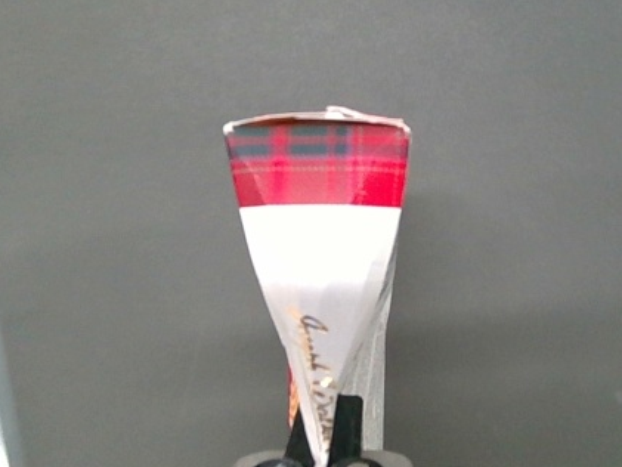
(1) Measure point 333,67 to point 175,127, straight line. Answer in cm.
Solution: ~10.1 cm
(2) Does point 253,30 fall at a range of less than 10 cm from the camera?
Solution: nope
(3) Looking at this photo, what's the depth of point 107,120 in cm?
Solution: ~35.5 cm
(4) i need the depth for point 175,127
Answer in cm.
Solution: ~35.2 cm
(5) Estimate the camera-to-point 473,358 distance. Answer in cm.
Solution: ~35.5 cm
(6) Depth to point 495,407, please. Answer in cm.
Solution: ~35.7 cm
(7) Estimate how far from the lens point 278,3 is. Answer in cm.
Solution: ~33.8 cm
